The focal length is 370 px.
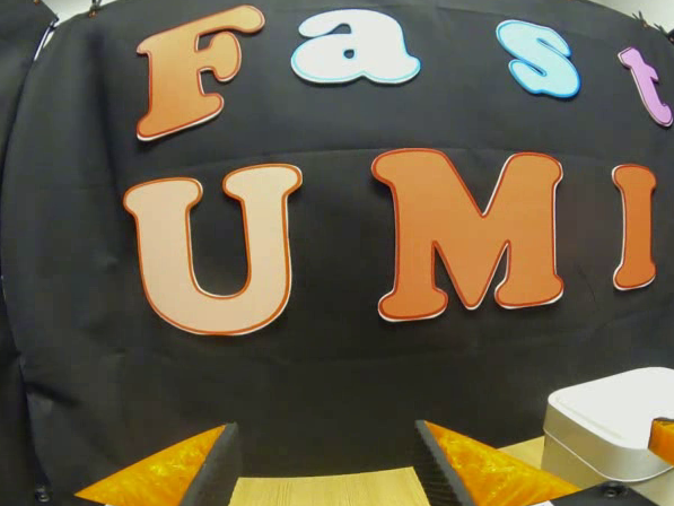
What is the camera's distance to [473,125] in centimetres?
64.7

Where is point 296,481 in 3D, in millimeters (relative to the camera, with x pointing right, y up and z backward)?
(-79, -536, -607)

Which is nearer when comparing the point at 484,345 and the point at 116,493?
the point at 116,493

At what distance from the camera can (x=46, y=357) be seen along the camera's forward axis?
1.527 ft

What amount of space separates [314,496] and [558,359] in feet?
1.905

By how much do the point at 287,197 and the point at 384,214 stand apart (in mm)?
165

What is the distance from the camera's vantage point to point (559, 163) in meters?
0.628

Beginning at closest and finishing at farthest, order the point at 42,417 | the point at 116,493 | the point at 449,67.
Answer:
the point at 116,493
the point at 42,417
the point at 449,67

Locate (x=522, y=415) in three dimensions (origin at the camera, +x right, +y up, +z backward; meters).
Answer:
(0.399, -0.382, -0.624)

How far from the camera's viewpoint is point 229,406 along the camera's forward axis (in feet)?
1.838

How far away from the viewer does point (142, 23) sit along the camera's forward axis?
0.588m

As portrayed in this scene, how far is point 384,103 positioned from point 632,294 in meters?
0.665

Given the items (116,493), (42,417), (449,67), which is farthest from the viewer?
(449,67)

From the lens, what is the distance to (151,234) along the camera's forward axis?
554 millimetres

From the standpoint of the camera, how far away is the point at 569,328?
0.609 meters

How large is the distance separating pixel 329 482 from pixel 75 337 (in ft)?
1.939

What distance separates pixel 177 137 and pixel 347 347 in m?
0.516

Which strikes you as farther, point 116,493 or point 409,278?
point 409,278

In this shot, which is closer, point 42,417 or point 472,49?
point 42,417

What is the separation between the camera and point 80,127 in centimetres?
54.3

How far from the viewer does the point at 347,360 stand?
23.13 inches

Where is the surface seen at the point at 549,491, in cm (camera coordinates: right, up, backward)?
(6.2, -7.6, -6.8)

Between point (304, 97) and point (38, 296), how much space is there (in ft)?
2.074
